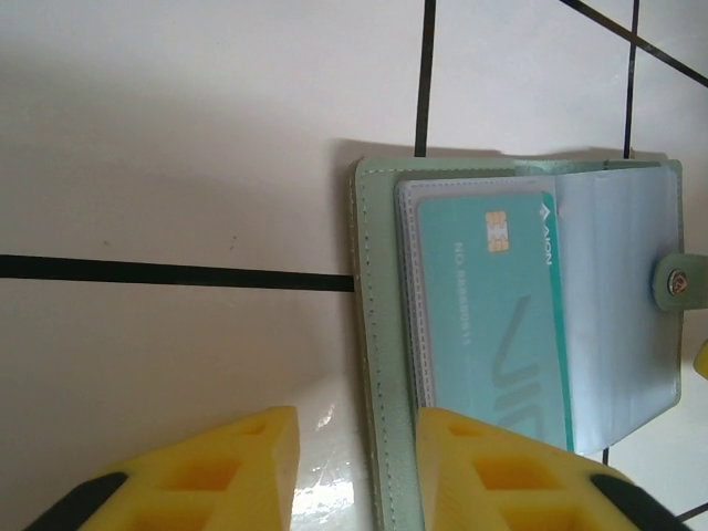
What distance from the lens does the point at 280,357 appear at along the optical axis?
100 millimetres

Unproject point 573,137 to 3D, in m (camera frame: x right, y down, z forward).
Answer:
(0.077, -0.045, 0.150)

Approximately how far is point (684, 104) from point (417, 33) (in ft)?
0.48

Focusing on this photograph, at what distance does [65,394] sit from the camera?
3.11 inches

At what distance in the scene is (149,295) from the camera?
0.280 feet

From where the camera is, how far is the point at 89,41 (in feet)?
0.26

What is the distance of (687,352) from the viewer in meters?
0.20

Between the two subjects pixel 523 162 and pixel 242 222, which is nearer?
pixel 242 222

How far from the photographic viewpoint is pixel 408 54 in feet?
0.38

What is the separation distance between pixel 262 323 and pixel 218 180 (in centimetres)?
3.2

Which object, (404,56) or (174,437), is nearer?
(174,437)

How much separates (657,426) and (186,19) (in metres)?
0.22

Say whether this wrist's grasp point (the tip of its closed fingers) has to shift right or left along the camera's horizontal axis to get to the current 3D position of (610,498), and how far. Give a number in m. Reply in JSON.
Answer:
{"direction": "right", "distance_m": 0.033}

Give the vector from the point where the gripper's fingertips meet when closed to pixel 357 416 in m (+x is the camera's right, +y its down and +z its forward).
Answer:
(0.000, 0.003, 0.017)

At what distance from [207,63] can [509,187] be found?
0.08m

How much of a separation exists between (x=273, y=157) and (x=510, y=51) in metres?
0.09

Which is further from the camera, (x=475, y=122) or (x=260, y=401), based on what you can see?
(x=475, y=122)

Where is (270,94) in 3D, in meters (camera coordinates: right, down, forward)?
(-0.018, -0.038, 0.096)

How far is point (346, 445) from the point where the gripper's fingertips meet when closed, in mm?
18

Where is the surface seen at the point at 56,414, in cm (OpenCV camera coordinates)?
(-5.3, 2.6, 7.8)

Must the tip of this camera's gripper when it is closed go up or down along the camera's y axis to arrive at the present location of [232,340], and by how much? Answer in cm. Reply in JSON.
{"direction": "up", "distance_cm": 1.9}

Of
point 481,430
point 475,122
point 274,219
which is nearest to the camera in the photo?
point 481,430

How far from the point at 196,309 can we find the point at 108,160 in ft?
0.11

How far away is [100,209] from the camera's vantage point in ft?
0.27

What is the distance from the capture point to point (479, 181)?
11.8 centimetres

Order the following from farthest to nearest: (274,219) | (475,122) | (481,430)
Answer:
(475,122)
(274,219)
(481,430)

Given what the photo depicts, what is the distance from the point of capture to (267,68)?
96 mm
